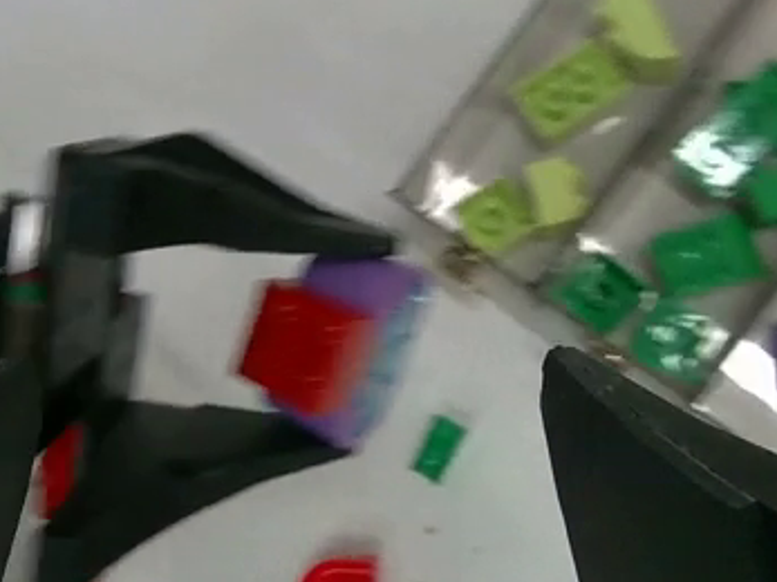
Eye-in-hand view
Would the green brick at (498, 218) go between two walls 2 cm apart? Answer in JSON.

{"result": false}

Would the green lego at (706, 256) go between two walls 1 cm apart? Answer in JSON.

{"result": false}

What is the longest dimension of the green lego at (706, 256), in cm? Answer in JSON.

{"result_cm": 4.6}

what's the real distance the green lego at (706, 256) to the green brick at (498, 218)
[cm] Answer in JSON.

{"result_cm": 9.7}

